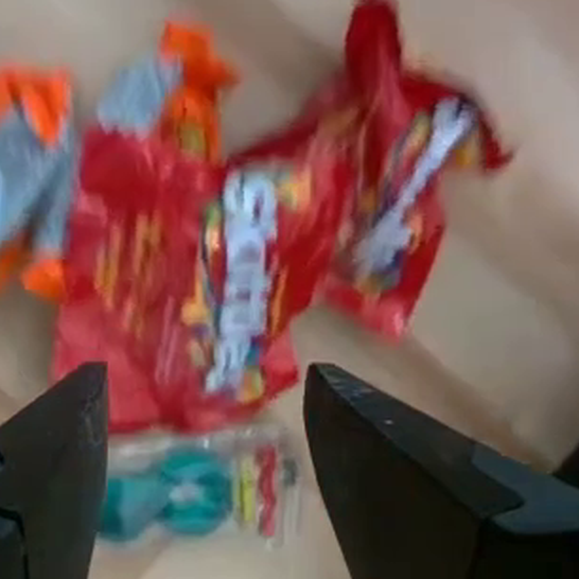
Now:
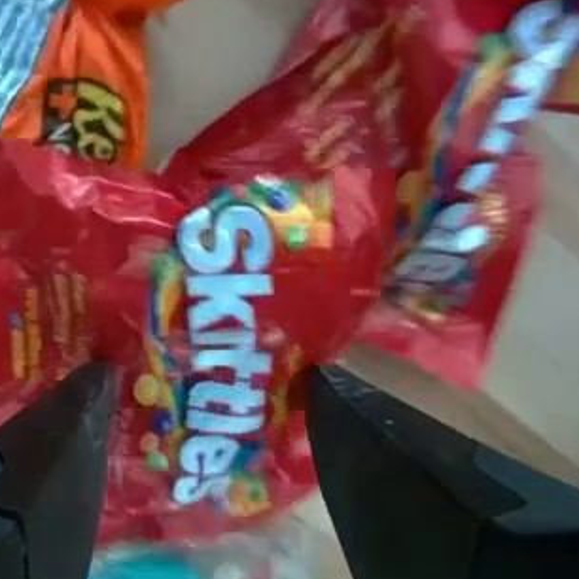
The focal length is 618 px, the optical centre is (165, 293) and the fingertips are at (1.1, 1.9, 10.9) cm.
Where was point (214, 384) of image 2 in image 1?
[237, 301]
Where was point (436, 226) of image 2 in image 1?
[379, 225]
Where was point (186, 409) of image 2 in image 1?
[218, 322]
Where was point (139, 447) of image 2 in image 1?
[184, 352]
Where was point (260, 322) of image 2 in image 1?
[267, 252]
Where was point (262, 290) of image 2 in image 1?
[269, 232]
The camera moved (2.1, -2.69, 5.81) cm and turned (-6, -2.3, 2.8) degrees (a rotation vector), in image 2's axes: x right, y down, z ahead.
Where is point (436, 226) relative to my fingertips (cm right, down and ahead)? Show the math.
In image 1: (379, 225)
Lens distortion: small
With the camera's turn undone = (379, 225) rotated by (6, 2.3, -2.8) degrees = (406, 146)
Parallax in y = 146 - 226 = -80 px
Pixels from centre = 146 - 293 = -147 px
Depth = (focal length * move down - pixels from centre * move ahead) / parallax = (618 * (-2.69) - (-147) * 5.81) / (-80) = (-1662.42 - (-854.07)) / (-80) = -808.35 / (-80) = 10.1 cm
Right of the camera = (x - centre x) * depth / focal length = (436 - 165) * 10.1 / 618 = 4.4 cm
Down from the camera = (y - centre y) * depth / focal length = (226 - 293) * 10.1 / 618 = -1.1 cm
Offset = (right, down, depth) - fingertips = (4.4, -1.1, 10.1) - (1.1, 1.9, 10.9) = (3.3, -3.0, -0.8) cm
Between the fingers? no
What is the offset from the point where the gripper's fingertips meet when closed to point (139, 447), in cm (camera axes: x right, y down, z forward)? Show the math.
In image 1: (184, 352)
Lens distortion: small
With the camera's turn undone = (184, 352) rotated by (6, 2.3, -2.8) degrees = (210, 286)
Parallax in y = 286 - 447 = -161 px
Pixels from centre = 286 - 293 = -7 px
Depth = (focal length * move down - pixels from centre * move ahead) / parallax = (618 * (-2.69) - (-7) * 5.81) / (-161) = (-1662.42 - (-40.67)) / (-161) = -1621.75 / (-161) = 10.1 cm
Right of the camera = (x - centre x) * depth / focal length = (139 - 165) * 10.1 / 618 = -0.4 cm
Down from the camera = (y - centre y) * depth / focal length = (447 - 293) * 10.1 / 618 = 2.5 cm
Offset = (right, down, depth) - fingertips = (-0.4, 2.5, 10.1) - (1.1, 1.9, 10.9) = (-1.5, 0.6, -0.8) cm
Between the fingers? yes
